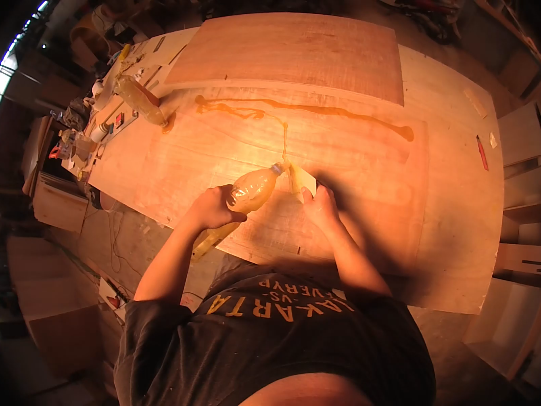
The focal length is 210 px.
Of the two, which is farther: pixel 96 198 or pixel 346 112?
pixel 96 198

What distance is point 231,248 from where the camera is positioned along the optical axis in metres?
0.719

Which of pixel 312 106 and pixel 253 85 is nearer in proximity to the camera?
pixel 312 106

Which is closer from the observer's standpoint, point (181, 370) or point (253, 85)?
point (181, 370)

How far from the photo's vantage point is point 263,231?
702 mm

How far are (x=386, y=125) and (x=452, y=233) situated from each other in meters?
0.495

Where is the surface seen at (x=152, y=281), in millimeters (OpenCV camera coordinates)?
(-223, 146, 325)

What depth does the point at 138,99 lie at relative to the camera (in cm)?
68.7

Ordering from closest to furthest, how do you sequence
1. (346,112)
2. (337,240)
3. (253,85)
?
(337,240) < (346,112) < (253,85)

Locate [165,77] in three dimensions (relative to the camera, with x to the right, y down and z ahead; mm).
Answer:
(-614, -724, 931)

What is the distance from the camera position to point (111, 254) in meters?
1.892

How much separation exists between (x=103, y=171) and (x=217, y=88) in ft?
2.777

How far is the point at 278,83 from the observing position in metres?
0.771

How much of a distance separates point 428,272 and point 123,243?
2564 millimetres

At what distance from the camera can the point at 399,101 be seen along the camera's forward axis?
665 millimetres

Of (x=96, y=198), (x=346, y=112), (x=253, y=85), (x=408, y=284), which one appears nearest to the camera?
(x=408, y=284)

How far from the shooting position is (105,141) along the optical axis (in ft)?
3.211

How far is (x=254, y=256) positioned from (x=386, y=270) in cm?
46.2

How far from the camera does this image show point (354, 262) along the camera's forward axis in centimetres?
41.4

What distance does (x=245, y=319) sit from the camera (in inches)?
9.13

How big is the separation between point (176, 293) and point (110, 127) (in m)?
1.230

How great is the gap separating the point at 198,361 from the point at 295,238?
1.776ft

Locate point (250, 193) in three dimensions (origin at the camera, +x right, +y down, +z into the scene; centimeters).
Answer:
(-4.5, -2.2, 46.8)
